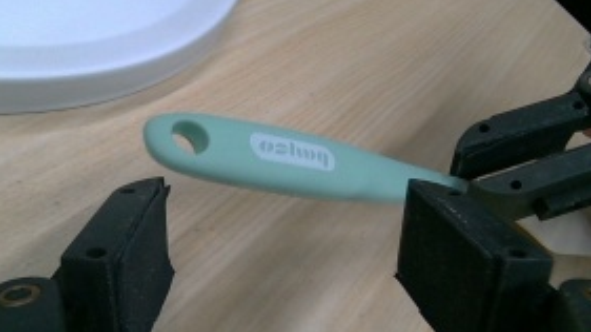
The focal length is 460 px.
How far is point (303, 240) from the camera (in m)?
0.140
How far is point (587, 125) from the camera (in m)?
0.146
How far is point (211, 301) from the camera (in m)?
0.117
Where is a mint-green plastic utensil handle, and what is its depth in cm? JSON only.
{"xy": [223, 150], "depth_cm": 8.5}
